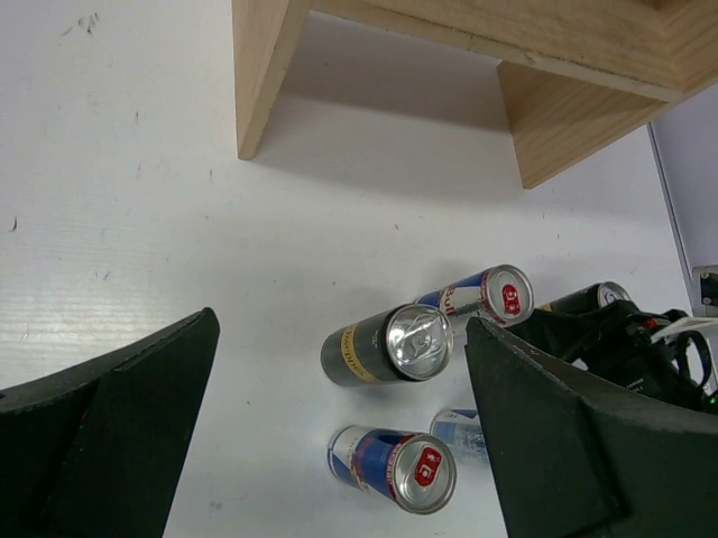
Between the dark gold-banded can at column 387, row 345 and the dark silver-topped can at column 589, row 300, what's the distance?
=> 0.226 metres
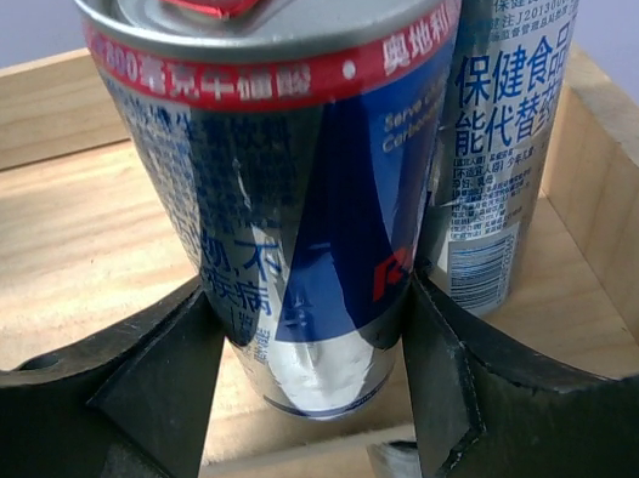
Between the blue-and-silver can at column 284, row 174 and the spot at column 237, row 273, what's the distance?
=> 0.029 metres
